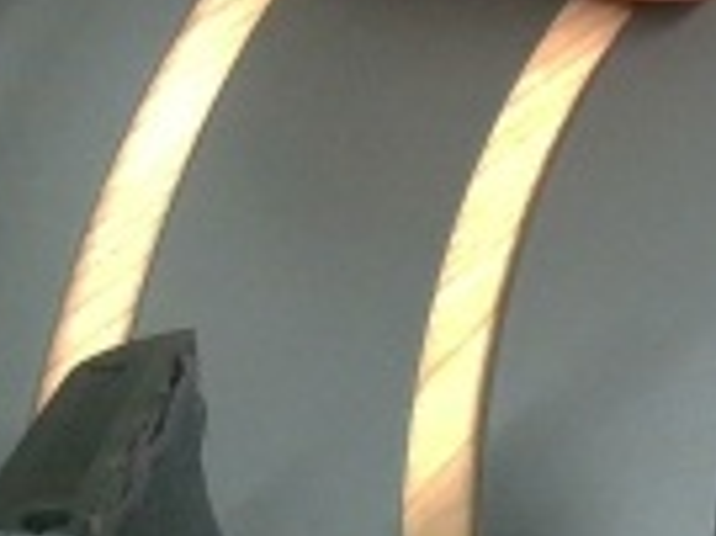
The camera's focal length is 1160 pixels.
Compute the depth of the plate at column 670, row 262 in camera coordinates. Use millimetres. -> 139 millimetres
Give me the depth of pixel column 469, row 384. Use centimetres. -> 13.0 centimetres
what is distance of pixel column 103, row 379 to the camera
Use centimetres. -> 9.2 centimetres
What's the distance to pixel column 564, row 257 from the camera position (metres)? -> 0.138 metres
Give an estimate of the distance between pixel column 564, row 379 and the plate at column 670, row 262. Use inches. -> 0.8 inches
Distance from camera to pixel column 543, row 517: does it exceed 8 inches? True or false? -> False
